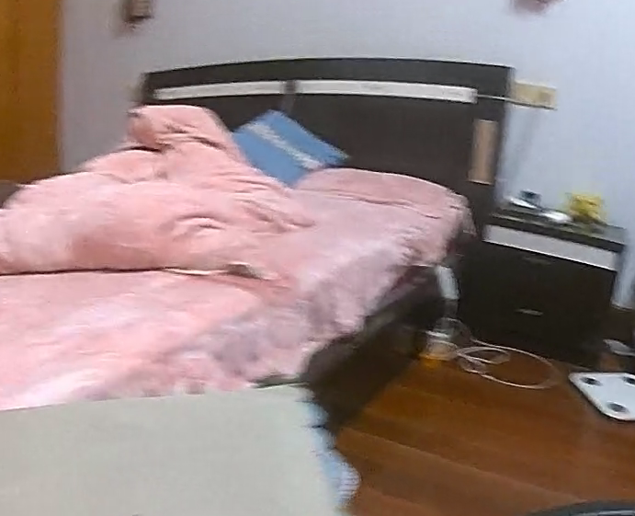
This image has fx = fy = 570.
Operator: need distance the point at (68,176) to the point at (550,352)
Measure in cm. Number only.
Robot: 161.3
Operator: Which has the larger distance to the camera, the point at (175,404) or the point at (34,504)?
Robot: point at (175,404)
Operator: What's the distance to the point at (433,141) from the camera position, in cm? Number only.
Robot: 224.1
